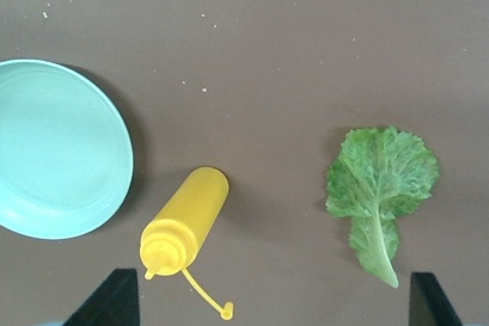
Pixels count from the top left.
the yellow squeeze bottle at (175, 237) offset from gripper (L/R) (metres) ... left 0.090
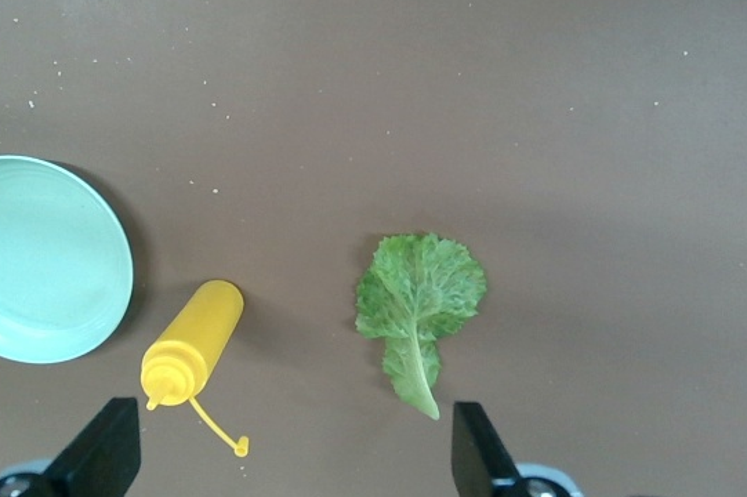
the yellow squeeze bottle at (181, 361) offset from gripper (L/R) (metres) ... left 0.090
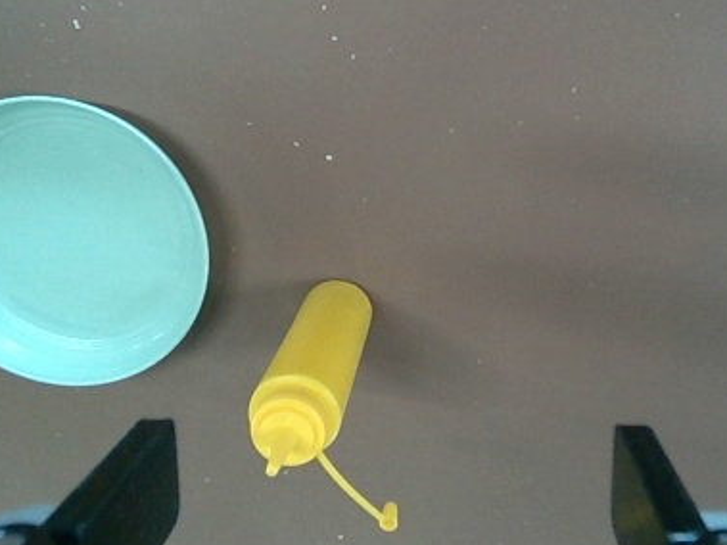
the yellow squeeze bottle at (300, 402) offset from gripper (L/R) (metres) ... left 0.061
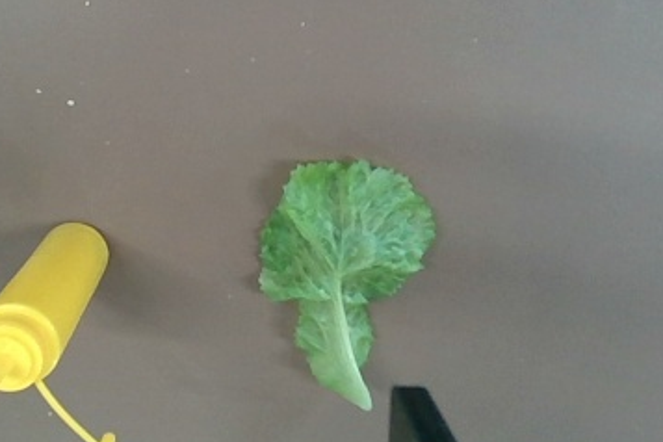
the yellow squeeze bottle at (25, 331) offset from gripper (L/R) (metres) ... left 0.090
